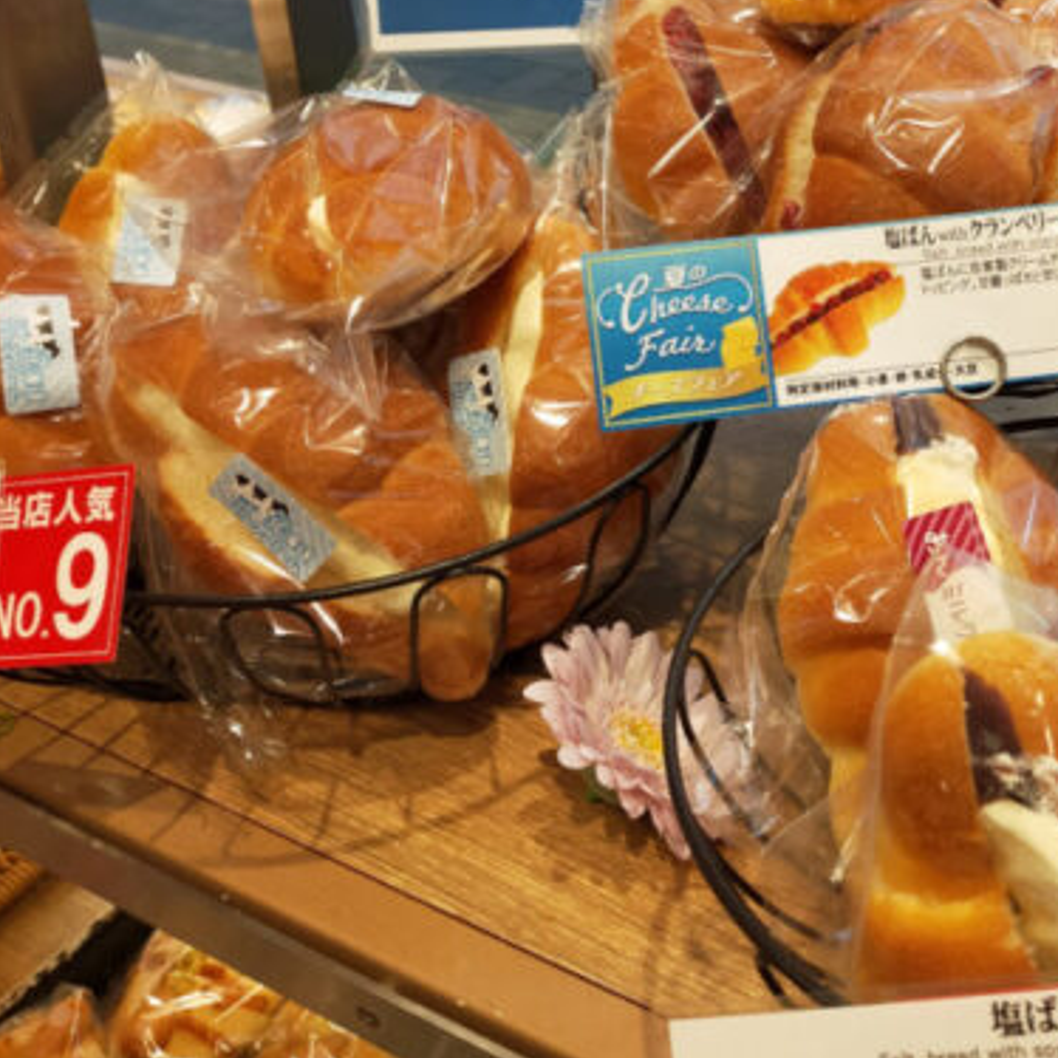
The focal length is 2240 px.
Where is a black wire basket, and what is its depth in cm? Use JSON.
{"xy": [315, 649], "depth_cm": 68.7}
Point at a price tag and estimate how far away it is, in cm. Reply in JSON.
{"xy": [903, 306], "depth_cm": 62.5}
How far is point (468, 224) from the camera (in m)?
0.671
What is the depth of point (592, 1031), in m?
0.599
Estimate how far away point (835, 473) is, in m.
0.615
